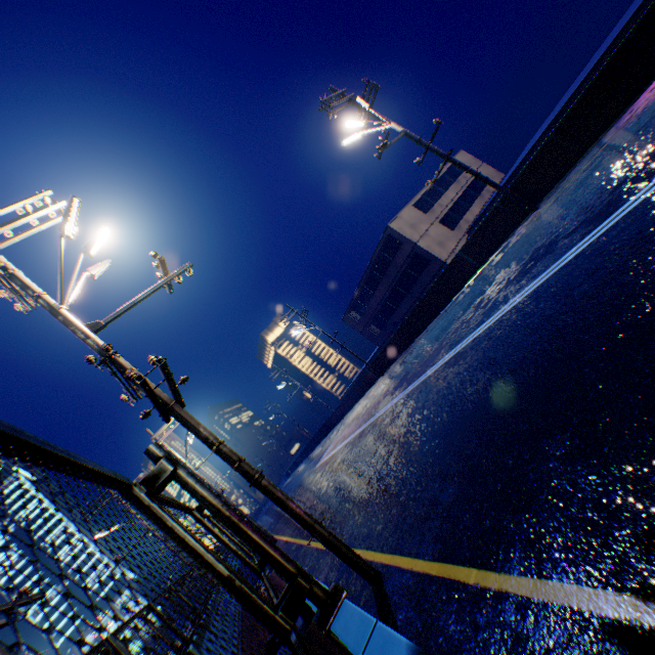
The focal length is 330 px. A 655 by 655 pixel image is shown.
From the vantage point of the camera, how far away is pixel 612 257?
4605 millimetres

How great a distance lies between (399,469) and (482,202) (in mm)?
35614

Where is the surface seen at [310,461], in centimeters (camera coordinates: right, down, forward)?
(-202, 1594, 3909)

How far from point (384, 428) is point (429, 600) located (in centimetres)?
815

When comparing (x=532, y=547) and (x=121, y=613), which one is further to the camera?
(x=121, y=613)

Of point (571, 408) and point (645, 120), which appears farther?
point (645, 120)

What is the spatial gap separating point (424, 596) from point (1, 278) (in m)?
7.92

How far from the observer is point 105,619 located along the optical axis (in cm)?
6172

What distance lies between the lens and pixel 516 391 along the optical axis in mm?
4578

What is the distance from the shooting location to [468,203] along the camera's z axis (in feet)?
118

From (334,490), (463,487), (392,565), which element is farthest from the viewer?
(334,490)

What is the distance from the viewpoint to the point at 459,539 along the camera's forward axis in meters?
3.56

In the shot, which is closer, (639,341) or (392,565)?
(639,341)

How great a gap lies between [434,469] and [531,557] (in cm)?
282

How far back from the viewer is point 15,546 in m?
64.1

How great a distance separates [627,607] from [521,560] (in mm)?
909

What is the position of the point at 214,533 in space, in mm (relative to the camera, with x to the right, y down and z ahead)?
(-1207, 2200, 3494)

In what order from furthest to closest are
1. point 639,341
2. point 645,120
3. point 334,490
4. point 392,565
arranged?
point 334,490
point 645,120
point 392,565
point 639,341

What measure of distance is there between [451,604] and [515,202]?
1368 cm

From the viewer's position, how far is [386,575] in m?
4.49

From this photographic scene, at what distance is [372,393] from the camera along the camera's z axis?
80.0 ft

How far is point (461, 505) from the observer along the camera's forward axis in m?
3.97

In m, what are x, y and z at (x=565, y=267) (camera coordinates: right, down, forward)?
(4.33, -1.09, 5.96)
